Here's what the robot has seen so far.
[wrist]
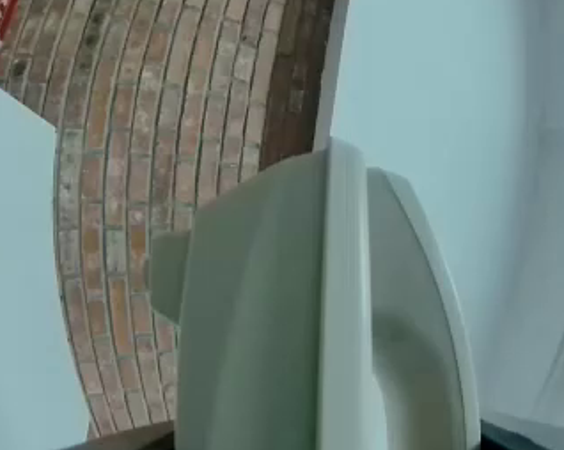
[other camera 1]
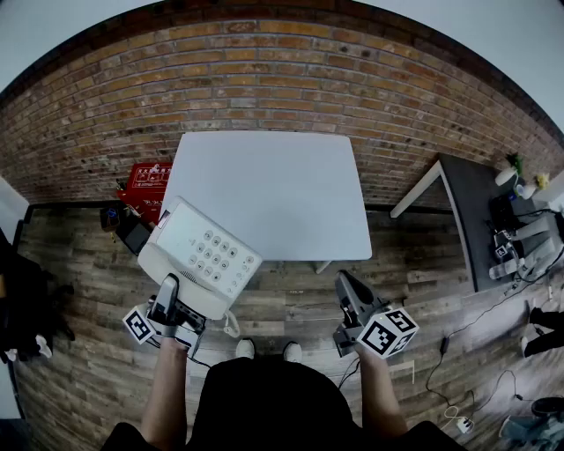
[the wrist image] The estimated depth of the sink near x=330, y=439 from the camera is 41 mm.
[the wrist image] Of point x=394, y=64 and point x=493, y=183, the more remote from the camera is point x=493, y=183.
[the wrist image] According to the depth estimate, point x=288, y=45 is 769 mm from the camera.
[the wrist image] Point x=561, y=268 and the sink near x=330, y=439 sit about 1962 mm from each other.
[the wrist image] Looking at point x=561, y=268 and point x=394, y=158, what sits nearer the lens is point x=394, y=158.
